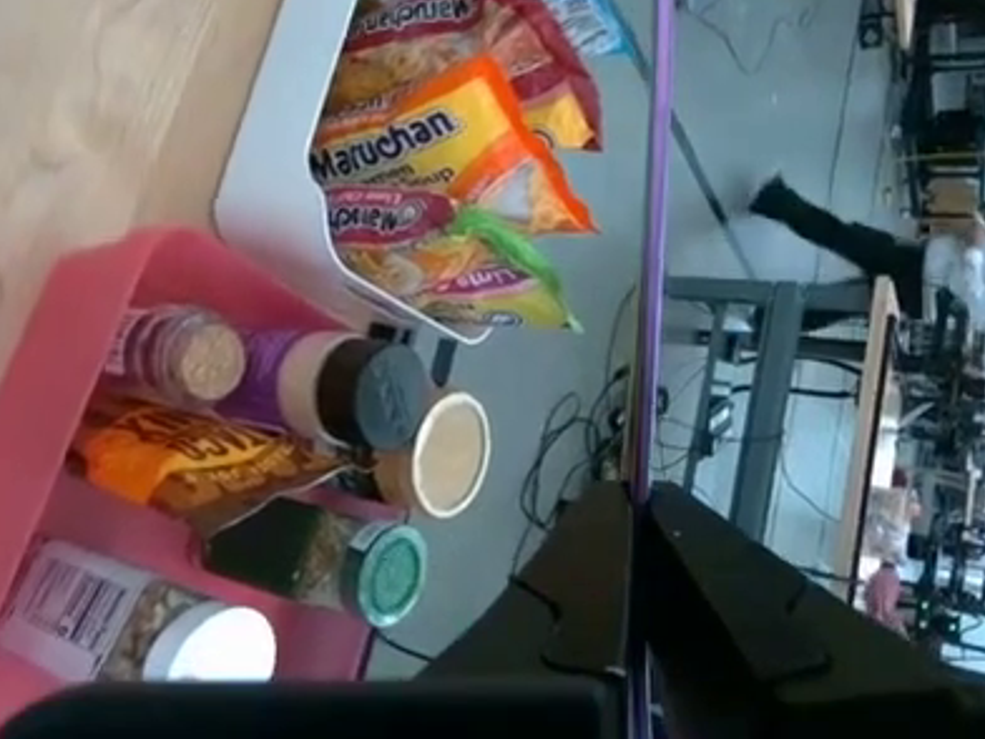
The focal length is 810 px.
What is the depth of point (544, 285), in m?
0.380
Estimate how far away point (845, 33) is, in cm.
511.2
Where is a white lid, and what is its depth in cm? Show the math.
Pixel: (214, 644)
Edge pixels: (154, 640), (275, 640)
Size in pixels = 275 - 154 = 121 px
Actual size ≈ 4.1 cm
Distance from the camera = focal length × actual size / size in pixels = 810 × 4.1 / 121 = 27.4 cm
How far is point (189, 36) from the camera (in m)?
0.358
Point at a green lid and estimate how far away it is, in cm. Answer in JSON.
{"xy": [393, 556], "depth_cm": 35.0}
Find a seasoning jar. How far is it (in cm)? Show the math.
Pixel: (177, 358)
Edge pixels: (161, 403), (196, 306)
Size in pixels = √((196 - 161)² + (403 - 306)²) = 103 px
Actual size ≈ 4.0 cm
Distance from the camera = focal length × actual size / size in pixels = 810 × 4.0 / 103 = 31.5 cm
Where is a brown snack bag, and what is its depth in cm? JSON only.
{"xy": [182, 461], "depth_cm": 27.9}
